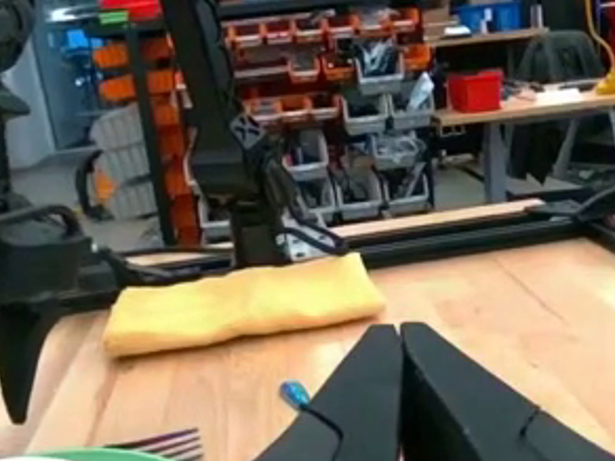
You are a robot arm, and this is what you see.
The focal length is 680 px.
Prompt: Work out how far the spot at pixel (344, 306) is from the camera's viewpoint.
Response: Depth: 610 mm.

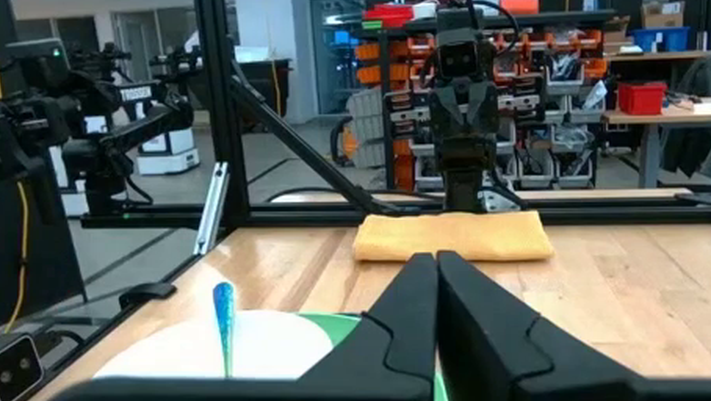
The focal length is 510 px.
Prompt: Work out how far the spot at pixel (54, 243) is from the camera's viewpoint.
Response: Depth: 2406 mm.

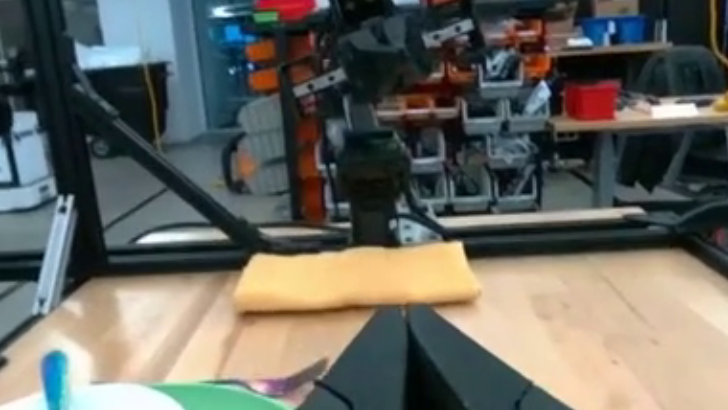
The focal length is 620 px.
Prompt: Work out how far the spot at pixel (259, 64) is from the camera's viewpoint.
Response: Depth: 2828 mm.

